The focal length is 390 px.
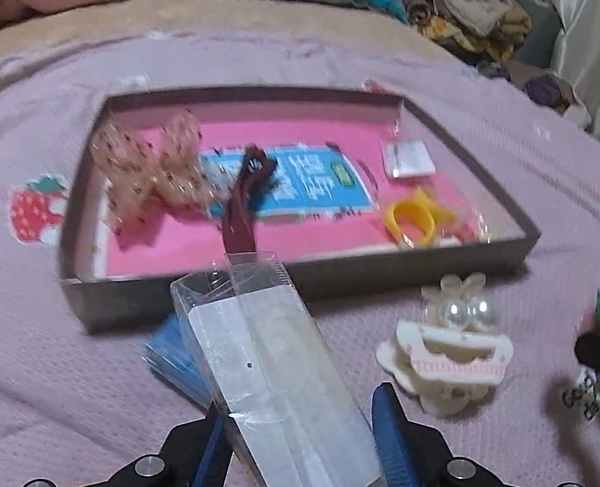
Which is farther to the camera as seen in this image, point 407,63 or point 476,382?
point 407,63

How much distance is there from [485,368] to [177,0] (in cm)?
113.7

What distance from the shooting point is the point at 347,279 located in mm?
205

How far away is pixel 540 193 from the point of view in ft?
1.185

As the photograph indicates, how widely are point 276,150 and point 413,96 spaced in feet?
0.883

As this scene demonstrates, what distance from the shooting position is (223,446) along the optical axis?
0.087 metres

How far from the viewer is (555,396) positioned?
0.192 m

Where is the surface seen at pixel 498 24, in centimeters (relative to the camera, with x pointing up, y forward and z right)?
(104.6, 141.5, 88.7)

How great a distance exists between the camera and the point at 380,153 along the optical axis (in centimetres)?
35.1

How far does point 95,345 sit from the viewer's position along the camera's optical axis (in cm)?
17.0

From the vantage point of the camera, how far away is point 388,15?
1.106m

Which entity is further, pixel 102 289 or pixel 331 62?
pixel 331 62

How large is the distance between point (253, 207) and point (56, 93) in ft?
0.999

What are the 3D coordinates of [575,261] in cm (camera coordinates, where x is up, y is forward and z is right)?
(-0.6, 28.9, 24.9)

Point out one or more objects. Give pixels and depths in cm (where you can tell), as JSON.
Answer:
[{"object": "clear packet", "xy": [279, 398]}, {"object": "grey tray", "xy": [305, 269], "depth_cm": 18.8}]

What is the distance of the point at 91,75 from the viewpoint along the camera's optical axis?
40.1 centimetres

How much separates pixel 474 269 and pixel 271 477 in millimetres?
203

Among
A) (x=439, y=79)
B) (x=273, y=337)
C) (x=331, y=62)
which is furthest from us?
(x=439, y=79)
